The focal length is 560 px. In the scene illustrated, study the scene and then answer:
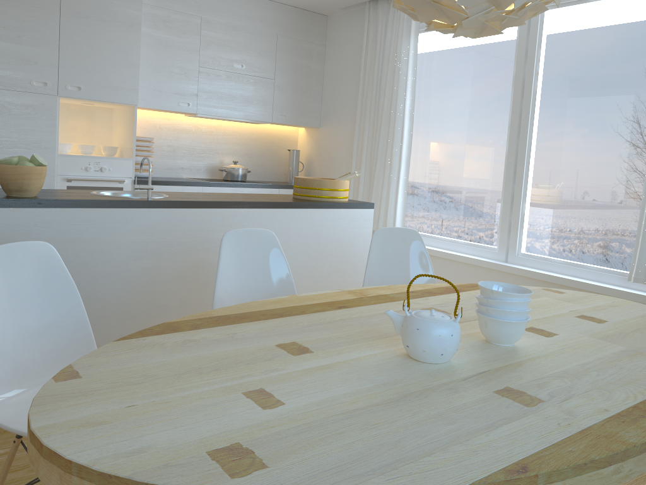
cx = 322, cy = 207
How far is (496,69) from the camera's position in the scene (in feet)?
14.1

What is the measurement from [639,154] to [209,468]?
11.4 feet

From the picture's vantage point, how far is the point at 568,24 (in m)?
3.84

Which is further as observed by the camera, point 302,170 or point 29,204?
point 302,170

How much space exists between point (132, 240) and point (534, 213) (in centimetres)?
278

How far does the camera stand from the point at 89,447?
89 cm

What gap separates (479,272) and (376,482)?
3632mm

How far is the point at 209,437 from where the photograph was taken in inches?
37.0

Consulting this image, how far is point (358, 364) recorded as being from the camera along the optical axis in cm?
134

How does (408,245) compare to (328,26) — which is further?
(328,26)

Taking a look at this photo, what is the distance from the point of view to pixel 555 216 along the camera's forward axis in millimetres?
3905

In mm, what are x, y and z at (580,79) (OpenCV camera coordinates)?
(1735, -863, 3769)

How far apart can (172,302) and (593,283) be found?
8.55ft

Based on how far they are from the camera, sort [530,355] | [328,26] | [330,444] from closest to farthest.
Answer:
1. [330,444]
2. [530,355]
3. [328,26]

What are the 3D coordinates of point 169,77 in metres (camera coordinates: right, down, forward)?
(-1.33, -1.12, 4.83)

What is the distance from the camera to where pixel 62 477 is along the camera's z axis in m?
0.86

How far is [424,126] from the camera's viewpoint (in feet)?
15.9

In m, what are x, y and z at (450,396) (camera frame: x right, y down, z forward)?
(0.27, 0.40, 1.18)

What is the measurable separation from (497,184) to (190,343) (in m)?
3.37

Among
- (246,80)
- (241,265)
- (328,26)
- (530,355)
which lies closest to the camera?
(530,355)

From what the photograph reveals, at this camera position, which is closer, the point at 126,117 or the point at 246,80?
the point at 126,117

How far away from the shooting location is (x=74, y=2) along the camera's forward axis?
4124mm

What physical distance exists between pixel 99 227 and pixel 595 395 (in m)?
2.20
